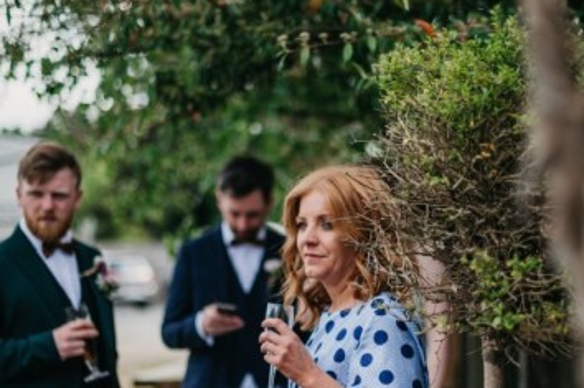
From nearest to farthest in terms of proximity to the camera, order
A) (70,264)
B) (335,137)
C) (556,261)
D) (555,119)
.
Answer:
(555,119) < (556,261) < (70,264) < (335,137)

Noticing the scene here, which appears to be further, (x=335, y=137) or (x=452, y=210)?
(x=335, y=137)

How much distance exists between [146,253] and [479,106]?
32685 millimetres

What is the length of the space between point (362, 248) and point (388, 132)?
384 millimetres

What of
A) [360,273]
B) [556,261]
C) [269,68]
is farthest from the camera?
[269,68]

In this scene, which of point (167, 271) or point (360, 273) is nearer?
point (360, 273)

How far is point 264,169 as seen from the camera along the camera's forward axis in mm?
4265

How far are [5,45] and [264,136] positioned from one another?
500 centimetres

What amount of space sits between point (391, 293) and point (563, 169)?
1.56m

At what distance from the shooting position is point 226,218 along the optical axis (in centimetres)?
424

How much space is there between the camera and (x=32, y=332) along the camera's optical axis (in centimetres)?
342

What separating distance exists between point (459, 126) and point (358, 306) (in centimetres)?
68

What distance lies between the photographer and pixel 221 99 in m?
5.46

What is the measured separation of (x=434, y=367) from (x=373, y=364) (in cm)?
78

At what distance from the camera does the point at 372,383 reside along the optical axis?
231cm

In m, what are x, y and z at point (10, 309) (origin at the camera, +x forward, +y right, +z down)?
(3.38, -1.13, 0.47)

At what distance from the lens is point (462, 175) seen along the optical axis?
2215mm

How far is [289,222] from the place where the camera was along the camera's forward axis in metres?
2.86

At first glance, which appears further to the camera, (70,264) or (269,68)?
(269,68)

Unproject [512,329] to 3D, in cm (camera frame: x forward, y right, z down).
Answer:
(213, 57, 35)

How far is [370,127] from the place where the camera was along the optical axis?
6.20 metres

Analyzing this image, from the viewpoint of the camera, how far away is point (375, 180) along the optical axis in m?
2.59

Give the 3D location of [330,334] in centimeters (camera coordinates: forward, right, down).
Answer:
(259, 12, 44)
